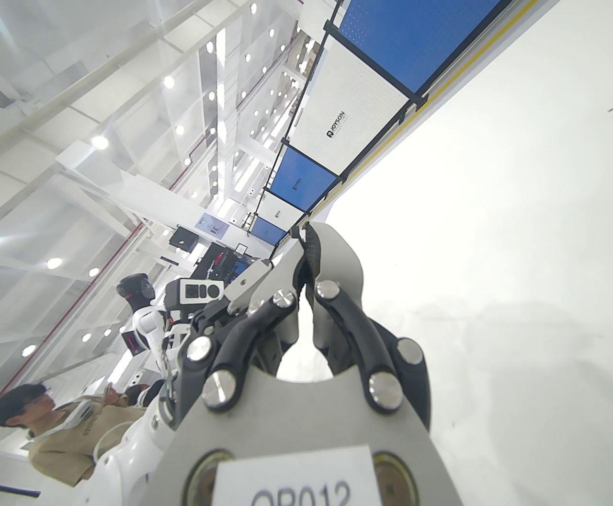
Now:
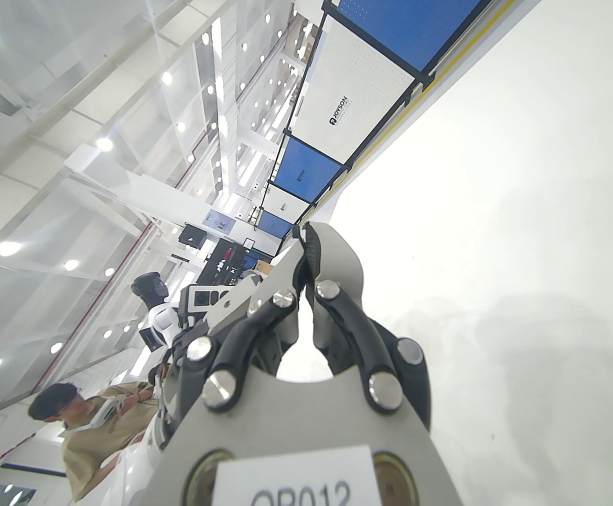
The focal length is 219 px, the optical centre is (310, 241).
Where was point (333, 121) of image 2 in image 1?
[330, 134]
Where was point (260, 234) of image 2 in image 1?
[253, 240]
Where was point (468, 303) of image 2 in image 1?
[446, 306]
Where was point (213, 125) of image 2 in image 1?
[212, 130]
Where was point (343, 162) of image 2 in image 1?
[338, 173]
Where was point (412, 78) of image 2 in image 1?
[406, 99]
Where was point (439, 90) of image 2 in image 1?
[431, 111]
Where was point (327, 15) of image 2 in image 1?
[329, 35]
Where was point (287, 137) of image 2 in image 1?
[285, 146]
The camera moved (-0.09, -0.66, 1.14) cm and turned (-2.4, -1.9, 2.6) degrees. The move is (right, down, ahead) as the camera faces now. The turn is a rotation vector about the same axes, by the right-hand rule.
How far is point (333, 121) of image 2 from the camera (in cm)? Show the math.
Match in image 1: (330, 134)
Lens distortion: small
Corrected for the turn = (330, 134) rotated by (2.4, 1.9, -2.6) degrees = (333, 121)
Parallax in x = 333 - 333 = 0 px, too small to triangulate
Estimated depth ~ 253.7 cm
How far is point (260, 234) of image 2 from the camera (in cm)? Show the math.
Match in image 1: (253, 240)
Lens distortion: small
Corrected for the turn = (253, 240) rotated by (2.4, 1.9, -2.6) degrees = (260, 233)
Parallax in y = 233 - 234 = -1 px, too small to triangulate
Estimated depth ~ 492.9 cm
